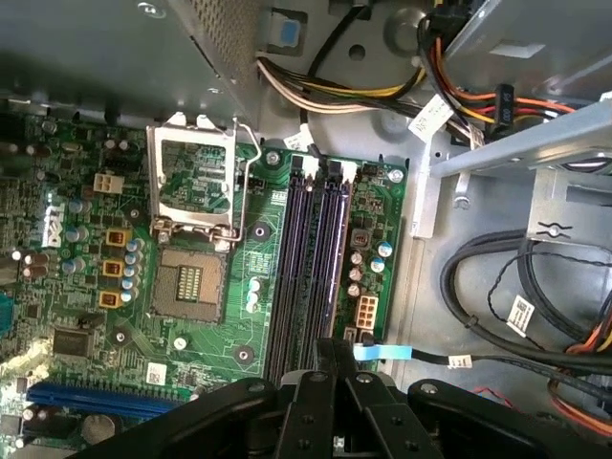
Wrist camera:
To approach the open processor socket from the side away from the ram, do I come in from the right or left, in the camera view?
Options: left | right
Answer:
left
Where would the open processor socket land, top or bottom, once the image is given a quarter-turn counterclockwise?
Options: top | bottom
Answer:
bottom
